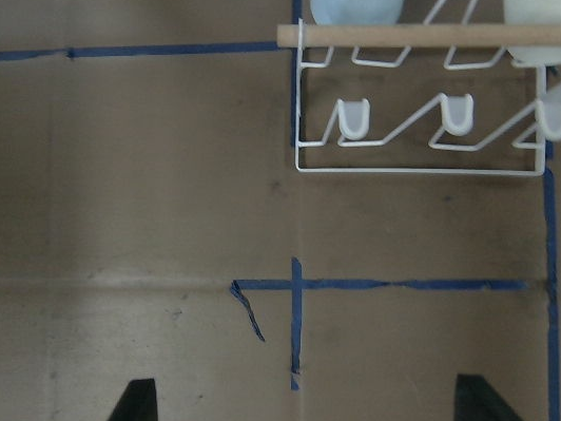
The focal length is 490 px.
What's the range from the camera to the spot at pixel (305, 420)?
47.0 cm.
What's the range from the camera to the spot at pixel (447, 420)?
46.4 cm.
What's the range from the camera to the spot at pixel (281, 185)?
48.3 cm.
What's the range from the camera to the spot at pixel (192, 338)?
48.0 cm.
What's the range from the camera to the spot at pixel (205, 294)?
48.1 cm.
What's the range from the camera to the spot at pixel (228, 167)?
48.7 cm.
